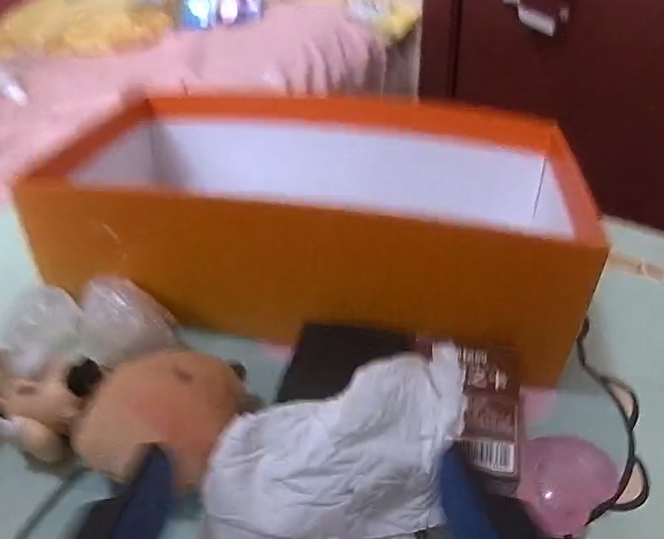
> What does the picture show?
A gripper holds or hovers over a crumpled white cloth or tissue in front of an open orange box, with a plush toy, a brown package and a pink round object nearby.
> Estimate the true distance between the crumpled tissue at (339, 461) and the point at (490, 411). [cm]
6 centimeters
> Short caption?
Open orange box and clutter on a table
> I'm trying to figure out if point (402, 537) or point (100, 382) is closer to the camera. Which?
point (402, 537)
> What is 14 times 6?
14 times 6 is 84.
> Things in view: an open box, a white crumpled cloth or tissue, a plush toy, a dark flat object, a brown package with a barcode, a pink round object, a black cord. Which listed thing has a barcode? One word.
Package
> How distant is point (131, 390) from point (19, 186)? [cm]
11 centimeters
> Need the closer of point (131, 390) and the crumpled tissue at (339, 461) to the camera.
the crumpled tissue at (339, 461)
